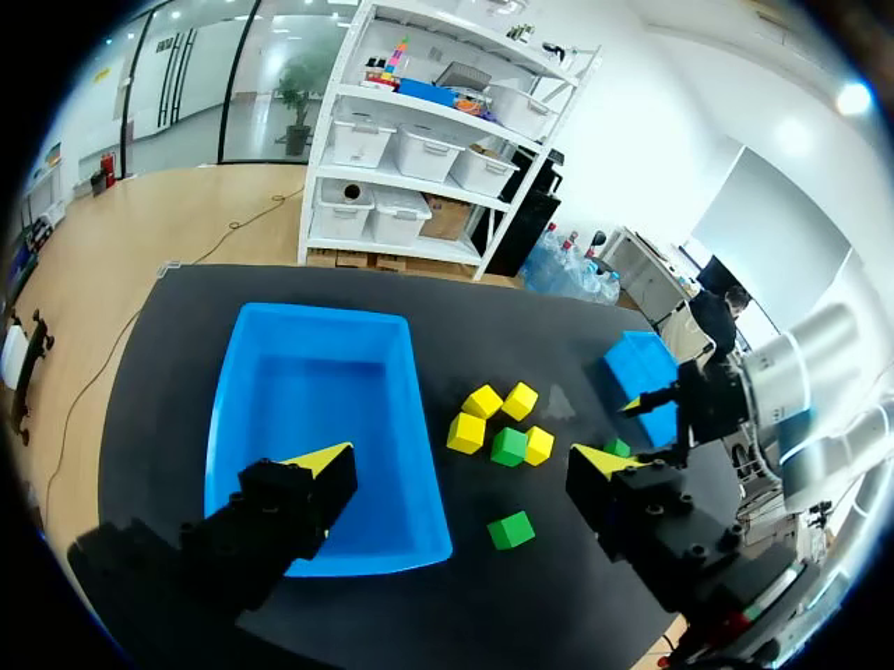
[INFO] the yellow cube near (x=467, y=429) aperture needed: 0.037 metres
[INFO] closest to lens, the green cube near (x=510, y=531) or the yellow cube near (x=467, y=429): the green cube
